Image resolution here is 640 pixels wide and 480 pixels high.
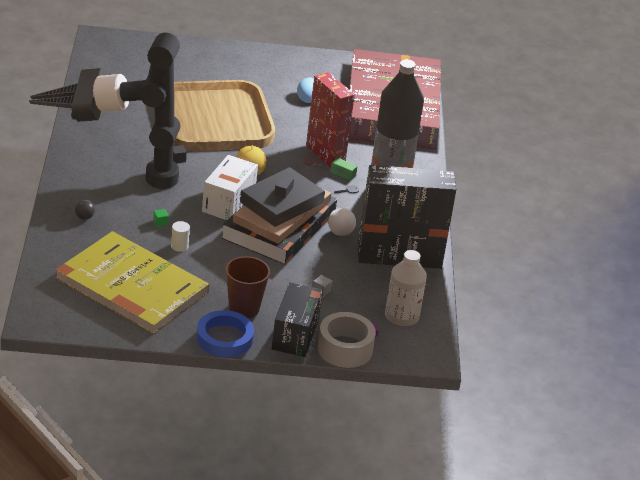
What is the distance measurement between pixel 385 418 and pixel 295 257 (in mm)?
720

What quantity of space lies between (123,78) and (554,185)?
1722 mm

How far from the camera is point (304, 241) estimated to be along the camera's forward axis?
3.555 meters

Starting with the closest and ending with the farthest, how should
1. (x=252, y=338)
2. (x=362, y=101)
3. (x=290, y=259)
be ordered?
(x=252, y=338)
(x=290, y=259)
(x=362, y=101)

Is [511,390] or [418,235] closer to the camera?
[418,235]

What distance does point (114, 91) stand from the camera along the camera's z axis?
354.1 cm

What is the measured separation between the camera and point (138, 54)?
13.359ft

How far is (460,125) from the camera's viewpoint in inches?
202.03

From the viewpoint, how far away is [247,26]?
5454 millimetres

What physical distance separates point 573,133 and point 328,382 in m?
1.370

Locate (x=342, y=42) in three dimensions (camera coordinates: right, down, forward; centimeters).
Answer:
(6.9, -60.5, 543.6)

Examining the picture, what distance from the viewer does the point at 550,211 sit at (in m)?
4.835

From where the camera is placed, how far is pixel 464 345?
434.5cm

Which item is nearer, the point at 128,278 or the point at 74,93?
the point at 128,278

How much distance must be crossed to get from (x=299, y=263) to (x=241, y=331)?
24.7cm

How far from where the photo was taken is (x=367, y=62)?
158.90 inches

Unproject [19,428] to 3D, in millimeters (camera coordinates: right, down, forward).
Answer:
(-542, 340, 3201)
